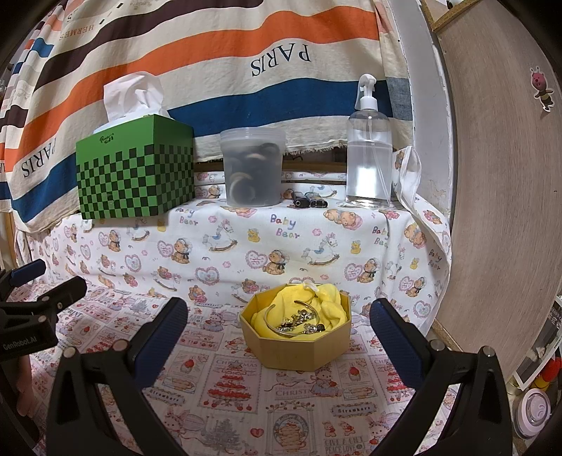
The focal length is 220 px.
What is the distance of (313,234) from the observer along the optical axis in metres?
0.258

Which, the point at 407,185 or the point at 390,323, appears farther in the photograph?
the point at 407,185

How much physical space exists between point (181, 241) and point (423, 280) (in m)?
0.367

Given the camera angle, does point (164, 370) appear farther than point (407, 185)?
No

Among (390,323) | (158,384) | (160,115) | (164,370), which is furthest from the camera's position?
(160,115)

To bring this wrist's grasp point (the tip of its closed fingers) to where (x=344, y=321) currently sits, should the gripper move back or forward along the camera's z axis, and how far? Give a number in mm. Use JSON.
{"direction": "forward", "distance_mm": 63}

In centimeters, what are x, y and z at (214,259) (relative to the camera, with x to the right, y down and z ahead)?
(-8.8, 3.1, 28.0)

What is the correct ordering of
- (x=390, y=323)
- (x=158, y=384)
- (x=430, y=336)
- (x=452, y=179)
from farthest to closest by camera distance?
(x=430, y=336) → (x=452, y=179) → (x=158, y=384) → (x=390, y=323)

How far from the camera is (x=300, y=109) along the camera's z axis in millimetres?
281

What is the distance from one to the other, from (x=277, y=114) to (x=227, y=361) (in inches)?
13.49

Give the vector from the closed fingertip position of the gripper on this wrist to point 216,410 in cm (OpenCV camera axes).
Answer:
(-5.5, 11.3, 0.5)

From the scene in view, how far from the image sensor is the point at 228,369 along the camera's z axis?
184mm

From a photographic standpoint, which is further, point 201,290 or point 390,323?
point 201,290

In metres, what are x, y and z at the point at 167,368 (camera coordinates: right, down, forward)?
(-0.117, 0.138, 0.172)

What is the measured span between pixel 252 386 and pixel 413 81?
0.507m

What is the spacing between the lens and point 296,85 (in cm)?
26.2

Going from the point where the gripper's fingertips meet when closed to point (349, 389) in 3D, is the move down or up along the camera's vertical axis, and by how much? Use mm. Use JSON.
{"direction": "down", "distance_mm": 110}

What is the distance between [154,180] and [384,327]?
0.272m

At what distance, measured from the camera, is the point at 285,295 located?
274 millimetres

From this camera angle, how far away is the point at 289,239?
10.27 inches

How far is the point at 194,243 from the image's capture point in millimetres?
274

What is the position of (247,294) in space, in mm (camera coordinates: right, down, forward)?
(-45, 82, 294)

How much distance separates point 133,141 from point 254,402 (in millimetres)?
319

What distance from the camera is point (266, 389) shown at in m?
0.162

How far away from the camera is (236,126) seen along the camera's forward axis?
324 millimetres

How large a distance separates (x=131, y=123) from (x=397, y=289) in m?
0.439

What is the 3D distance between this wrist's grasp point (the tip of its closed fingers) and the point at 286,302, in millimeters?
147
